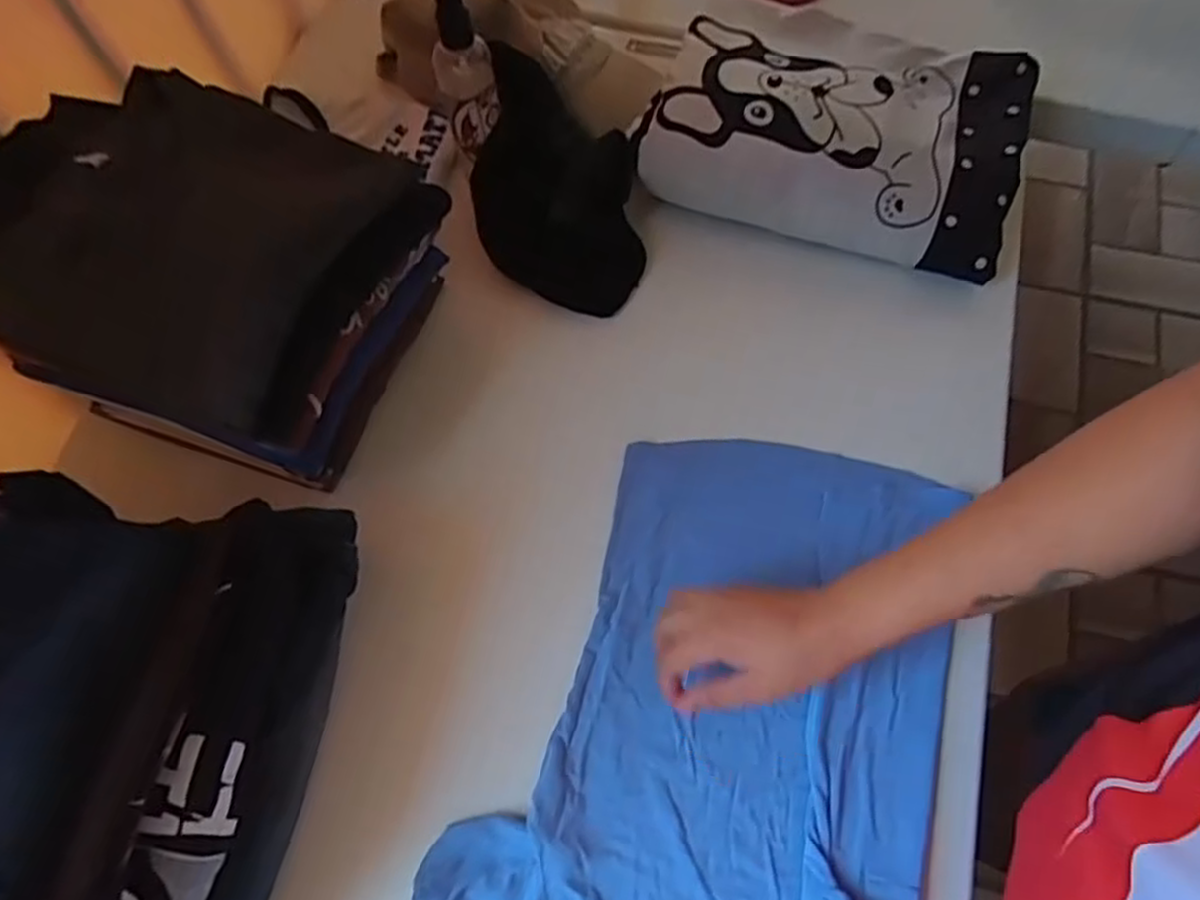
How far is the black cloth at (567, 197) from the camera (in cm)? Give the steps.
Edge pixels: (536, 60), (569, 312)
True span ≈ 22.7 cm
Span in pixels = √((569 − 536)² + (312 − 60)²) = 254 px
Focal length ≈ 720 px
Depth = focal length × true span / span in pixels = 720 × 22.7 / 254 = 64.3 cm
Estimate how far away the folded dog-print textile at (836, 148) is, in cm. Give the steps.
Edge pixels: (650, 100), (1019, 189)
True span ≈ 33.7 cm
Span in pixels = √((1019 − 650)² + (189 − 100)²) = 380 px
Depth = focal length × true span / span in pixels = 720 × 33.7 / 380 = 63.9 cm
